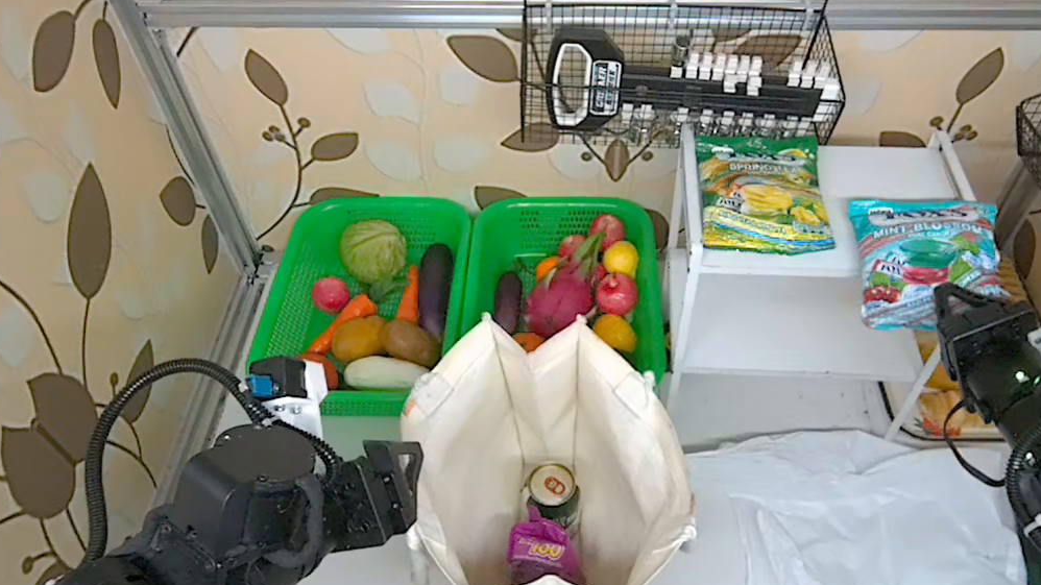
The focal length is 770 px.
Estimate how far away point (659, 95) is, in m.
0.827
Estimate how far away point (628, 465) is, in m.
0.780
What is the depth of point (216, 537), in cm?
41.0
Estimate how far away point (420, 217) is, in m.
1.171
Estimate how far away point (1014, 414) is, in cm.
56.6
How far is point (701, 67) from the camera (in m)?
0.831
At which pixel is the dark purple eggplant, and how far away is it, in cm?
(436, 265), 116.0 cm
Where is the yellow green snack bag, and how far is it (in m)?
(760, 194), 0.777 m
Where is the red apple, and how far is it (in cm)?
(616, 293), 108.2 cm
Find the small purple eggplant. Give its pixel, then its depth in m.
(508, 290), 1.146 m
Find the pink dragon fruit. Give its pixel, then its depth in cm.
(569, 295), 107.0 cm
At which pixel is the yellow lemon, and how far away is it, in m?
(620, 258), 1.123 m
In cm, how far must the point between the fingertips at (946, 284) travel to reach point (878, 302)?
6.2
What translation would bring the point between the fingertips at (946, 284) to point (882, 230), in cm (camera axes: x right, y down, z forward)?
-3.8, -5.5, 4.7
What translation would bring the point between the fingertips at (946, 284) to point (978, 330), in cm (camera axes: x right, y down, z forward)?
-2.3, 4.2, -9.7
